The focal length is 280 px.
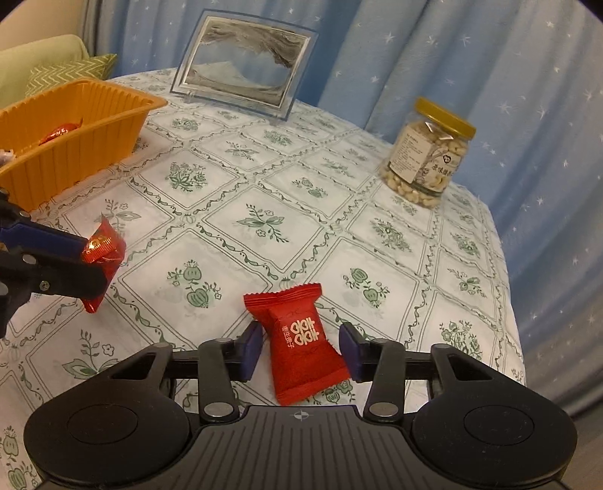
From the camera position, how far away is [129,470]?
0.108 feet

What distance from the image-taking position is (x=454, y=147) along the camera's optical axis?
1.001 ft

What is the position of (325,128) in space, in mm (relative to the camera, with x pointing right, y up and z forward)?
(43, 242, 474)

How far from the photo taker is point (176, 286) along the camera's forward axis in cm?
16.9

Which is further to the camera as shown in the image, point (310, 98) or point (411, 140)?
point (310, 98)

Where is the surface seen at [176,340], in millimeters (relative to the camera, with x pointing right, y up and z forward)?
(-71, -45, 145)

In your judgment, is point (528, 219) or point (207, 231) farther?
point (528, 219)

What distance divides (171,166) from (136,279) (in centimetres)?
14.6

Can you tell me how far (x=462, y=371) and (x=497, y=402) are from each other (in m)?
0.02

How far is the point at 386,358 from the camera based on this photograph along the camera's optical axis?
8.1cm

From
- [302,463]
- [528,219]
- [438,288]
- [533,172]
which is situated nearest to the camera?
[302,463]

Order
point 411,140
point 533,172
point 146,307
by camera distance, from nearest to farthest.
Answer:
point 146,307, point 411,140, point 533,172

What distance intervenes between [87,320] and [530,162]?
0.78m

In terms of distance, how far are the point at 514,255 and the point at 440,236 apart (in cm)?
49.4

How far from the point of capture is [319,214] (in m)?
0.27

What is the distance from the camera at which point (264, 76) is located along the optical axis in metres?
0.38

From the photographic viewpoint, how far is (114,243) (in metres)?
0.12

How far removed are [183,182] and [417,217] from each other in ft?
0.90

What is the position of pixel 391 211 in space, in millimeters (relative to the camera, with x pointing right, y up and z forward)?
(107, 59, 319)

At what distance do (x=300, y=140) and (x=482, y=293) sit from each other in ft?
1.04

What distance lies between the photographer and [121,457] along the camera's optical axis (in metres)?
0.04

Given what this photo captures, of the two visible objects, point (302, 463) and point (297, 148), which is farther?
point (297, 148)

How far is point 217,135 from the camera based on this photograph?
0.33 m
